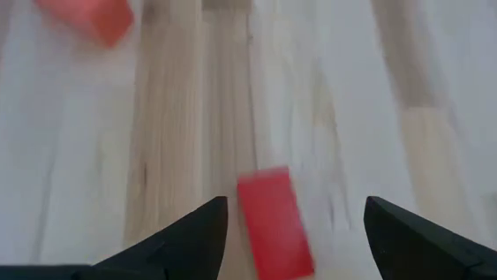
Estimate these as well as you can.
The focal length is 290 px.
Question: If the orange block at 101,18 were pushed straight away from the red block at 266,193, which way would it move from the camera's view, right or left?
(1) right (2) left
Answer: (2) left

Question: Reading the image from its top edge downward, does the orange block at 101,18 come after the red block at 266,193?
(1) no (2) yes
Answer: (1) no

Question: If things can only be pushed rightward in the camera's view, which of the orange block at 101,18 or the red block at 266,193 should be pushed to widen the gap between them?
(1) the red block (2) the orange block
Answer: (1) the red block

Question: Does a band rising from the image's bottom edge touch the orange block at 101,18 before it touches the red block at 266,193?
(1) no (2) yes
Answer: (1) no

